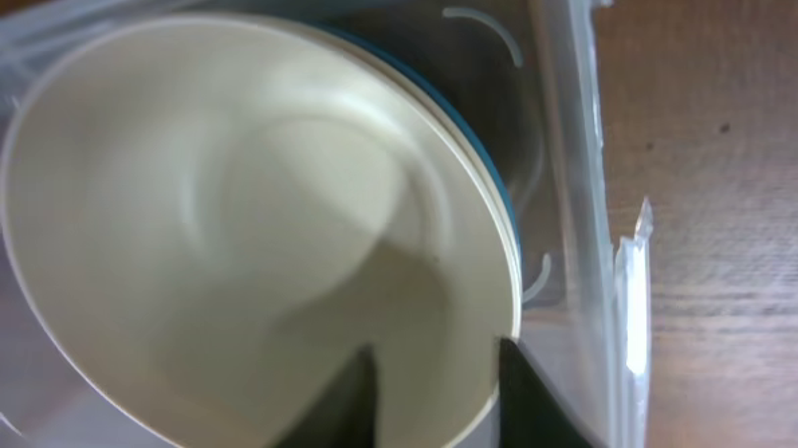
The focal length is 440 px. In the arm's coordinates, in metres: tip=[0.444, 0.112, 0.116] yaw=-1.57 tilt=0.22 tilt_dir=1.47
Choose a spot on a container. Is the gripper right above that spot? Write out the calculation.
Container: pixel (526, 101)
Spot straight below the gripper: (483, 177)
Gap right in the image: about 0.016 m
Gap up in the image: about 0.037 m
Image right, in the arm's axes = (cos(yaw), sin(yaw)) = (cos(-1.57), sin(-1.57)) = (0.001, -1.000)
Image up, in the arm's axes = (-sin(yaw), cos(yaw)) = (1.000, 0.001)
Move = gap right * image right + gap up * image up = 0.016 * (0.001, -1.000) + 0.037 * (1.000, 0.001) = (0.037, -0.016) m
New position = tip + move = (0.444, 0.112) + (0.037, -0.016) = (0.481, 0.096) m
Length of the move = sqrt(0.037^2 + (-0.016)^2) = 0.040 m
Lined up (within 0.02 m)? 0.040 >= 0.02, so no
